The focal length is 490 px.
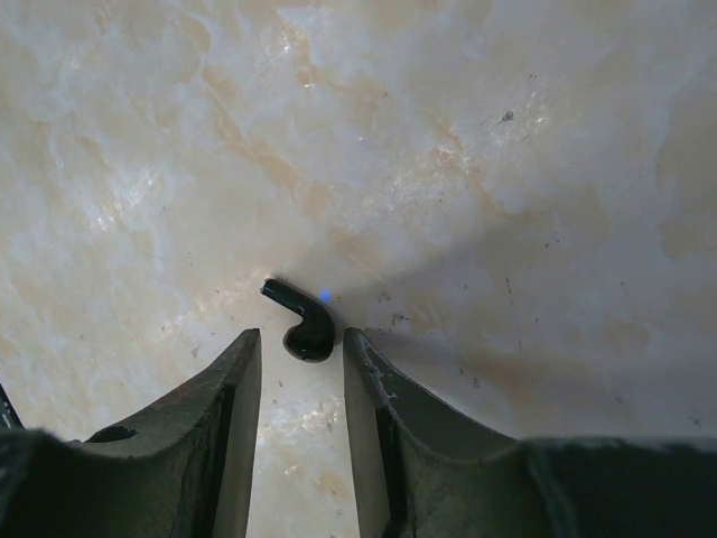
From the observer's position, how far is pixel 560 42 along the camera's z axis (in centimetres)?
10.8

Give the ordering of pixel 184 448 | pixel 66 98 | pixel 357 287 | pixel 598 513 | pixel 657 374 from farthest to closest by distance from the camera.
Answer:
pixel 66 98, pixel 357 287, pixel 657 374, pixel 184 448, pixel 598 513

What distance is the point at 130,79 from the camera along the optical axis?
163mm

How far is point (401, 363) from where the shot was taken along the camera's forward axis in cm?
14.7

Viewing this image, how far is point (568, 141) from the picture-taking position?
0.112 meters

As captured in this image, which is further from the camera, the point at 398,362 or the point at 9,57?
the point at 9,57

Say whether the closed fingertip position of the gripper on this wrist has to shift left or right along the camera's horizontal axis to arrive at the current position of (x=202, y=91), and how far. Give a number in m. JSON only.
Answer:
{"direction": "left", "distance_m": 0.033}

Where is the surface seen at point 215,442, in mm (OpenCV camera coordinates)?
(-22, 27, 74)

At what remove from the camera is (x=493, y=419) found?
0.139 m

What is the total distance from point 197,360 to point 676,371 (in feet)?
0.507

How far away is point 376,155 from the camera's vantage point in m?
0.132

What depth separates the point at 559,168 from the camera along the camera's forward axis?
0.375 feet

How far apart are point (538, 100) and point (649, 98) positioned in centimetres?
2.1

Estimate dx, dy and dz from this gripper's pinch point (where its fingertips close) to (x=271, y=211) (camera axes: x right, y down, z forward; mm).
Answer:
(-11, -40, 4)

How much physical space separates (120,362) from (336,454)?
4.41 inches

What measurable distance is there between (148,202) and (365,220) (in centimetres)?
8.9

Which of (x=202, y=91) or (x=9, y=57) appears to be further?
(x=9, y=57)

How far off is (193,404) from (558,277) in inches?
3.48

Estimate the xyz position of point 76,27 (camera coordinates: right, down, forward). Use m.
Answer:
(-0.103, -0.089, 0.168)

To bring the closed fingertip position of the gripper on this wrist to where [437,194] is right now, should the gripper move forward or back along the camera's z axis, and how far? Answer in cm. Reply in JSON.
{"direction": "back", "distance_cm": 2.0}

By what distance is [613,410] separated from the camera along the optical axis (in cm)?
12.4

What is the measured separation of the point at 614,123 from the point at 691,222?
26 millimetres

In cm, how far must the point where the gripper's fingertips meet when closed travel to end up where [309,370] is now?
2.0

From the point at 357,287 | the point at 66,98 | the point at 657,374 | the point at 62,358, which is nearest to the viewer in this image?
the point at 657,374

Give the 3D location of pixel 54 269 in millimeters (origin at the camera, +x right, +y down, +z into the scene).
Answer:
(-144, 0, 216)

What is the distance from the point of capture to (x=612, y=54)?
10.4 centimetres

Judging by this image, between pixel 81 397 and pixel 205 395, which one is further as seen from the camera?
pixel 81 397
